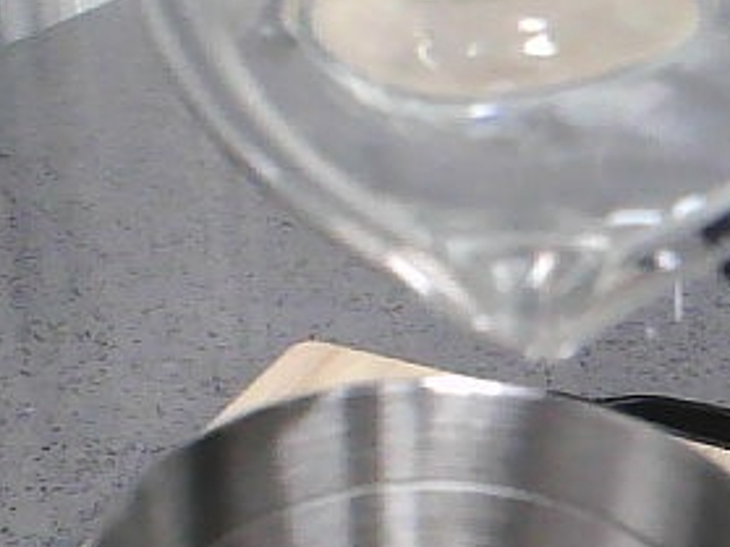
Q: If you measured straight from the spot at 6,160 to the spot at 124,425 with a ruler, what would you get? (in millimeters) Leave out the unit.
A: 239
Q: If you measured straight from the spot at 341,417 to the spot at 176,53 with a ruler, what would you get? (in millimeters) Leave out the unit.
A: 37
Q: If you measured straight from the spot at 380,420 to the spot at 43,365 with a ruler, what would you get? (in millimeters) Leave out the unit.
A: 367
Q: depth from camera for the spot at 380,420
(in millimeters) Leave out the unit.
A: 99
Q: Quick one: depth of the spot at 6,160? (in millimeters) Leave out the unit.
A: 610
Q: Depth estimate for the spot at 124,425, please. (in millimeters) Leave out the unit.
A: 413
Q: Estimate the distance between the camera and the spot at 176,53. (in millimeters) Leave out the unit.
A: 72
